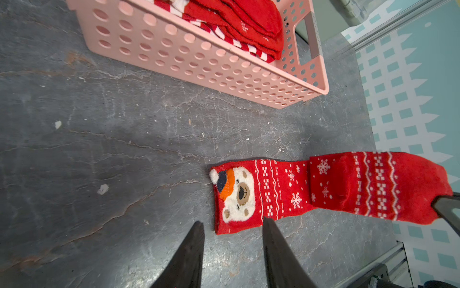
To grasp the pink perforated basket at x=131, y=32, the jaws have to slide left.
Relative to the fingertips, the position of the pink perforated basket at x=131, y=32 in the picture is higher.
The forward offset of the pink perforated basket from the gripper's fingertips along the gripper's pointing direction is 3.4 inches.
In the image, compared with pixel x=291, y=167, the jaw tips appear lower.
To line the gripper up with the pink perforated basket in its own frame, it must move 4.0 inches up.
